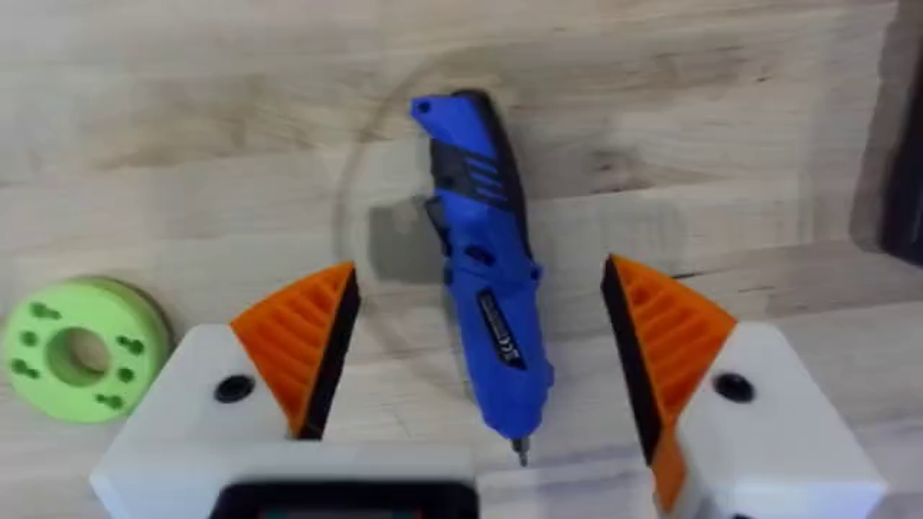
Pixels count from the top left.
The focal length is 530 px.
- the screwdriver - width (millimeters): 53
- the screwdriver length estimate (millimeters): 197
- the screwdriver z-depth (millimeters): 287
